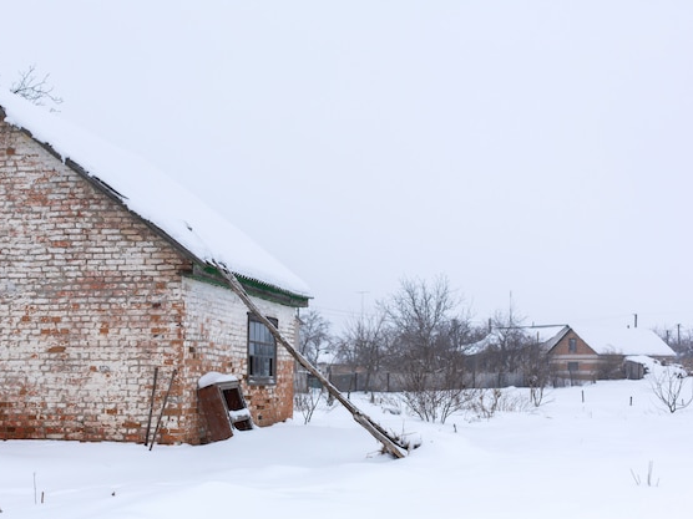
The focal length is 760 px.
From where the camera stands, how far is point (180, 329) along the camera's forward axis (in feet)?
36.1

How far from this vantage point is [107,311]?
11.1 m

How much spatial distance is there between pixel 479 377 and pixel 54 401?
36.2 metres

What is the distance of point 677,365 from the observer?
5771 cm

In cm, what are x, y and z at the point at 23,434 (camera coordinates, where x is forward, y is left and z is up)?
(1112, 470, -255)

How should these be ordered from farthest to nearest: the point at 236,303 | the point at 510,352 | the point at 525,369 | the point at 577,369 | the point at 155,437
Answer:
the point at 577,369, the point at 510,352, the point at 525,369, the point at 236,303, the point at 155,437

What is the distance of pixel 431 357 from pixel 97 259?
12.4m

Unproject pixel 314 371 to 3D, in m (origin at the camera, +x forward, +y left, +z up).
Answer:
(10.19, 0.42, -1.50)

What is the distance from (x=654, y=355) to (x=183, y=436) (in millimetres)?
61112

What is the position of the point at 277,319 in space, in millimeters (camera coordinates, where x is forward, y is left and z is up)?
(15674, 1420, -1228)

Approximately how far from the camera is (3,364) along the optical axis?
11.3 meters

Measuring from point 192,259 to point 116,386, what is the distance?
219 cm

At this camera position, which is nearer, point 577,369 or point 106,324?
point 106,324

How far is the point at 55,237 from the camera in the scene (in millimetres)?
11325

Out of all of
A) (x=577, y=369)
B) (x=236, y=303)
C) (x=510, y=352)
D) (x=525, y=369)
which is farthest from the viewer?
(x=577, y=369)

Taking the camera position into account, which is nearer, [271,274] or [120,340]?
[120,340]

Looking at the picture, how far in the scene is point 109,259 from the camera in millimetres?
11195

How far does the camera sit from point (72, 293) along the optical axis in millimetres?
11245

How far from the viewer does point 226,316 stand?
12724 millimetres

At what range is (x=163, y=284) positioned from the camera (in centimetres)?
1105

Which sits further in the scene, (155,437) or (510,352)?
(510,352)

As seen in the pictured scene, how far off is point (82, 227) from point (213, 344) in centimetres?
269

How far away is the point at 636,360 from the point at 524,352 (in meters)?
12.9
